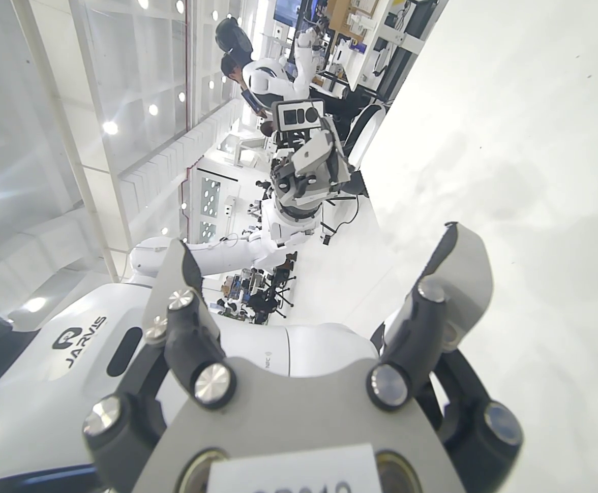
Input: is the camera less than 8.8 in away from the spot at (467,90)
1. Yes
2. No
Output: 2
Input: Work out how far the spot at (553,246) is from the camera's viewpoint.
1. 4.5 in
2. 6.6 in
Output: 2
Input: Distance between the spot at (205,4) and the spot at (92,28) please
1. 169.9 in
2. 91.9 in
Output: 2
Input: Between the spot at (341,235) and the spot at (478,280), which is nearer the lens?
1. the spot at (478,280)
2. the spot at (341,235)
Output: 1
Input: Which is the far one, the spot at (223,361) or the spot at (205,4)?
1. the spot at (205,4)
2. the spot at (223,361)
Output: 1
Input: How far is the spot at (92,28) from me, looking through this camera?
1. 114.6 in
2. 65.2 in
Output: 1
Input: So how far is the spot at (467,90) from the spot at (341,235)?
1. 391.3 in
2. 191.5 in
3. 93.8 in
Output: 3
